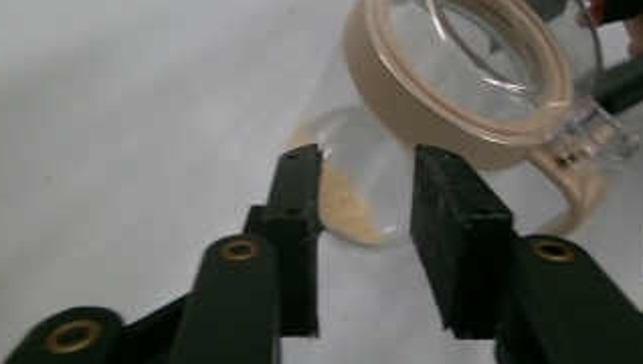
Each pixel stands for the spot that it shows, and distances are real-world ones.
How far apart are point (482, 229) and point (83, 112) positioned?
0.173m

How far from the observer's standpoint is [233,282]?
0.215 feet

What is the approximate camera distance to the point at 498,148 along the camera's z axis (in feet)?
0.450

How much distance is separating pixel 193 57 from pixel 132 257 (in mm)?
104

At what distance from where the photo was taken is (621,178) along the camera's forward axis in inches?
11.19

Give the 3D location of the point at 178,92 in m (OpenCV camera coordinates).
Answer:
(-0.067, -0.042, 0.205)

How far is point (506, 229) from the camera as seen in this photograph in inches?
2.99

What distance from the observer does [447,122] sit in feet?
0.419

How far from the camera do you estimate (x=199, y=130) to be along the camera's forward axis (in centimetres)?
20.0

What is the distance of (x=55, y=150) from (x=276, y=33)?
0.127 meters

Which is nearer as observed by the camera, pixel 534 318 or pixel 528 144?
pixel 534 318

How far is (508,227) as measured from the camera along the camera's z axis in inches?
2.99

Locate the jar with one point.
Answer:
(462, 85)

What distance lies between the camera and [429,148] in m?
0.107

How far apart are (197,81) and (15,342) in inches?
5.04

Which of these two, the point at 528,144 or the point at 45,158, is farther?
the point at 45,158

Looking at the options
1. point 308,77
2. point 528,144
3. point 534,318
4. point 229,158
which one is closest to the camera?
point 534,318

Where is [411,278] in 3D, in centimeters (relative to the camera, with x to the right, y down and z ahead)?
(4.1, 4.4, 20.1)
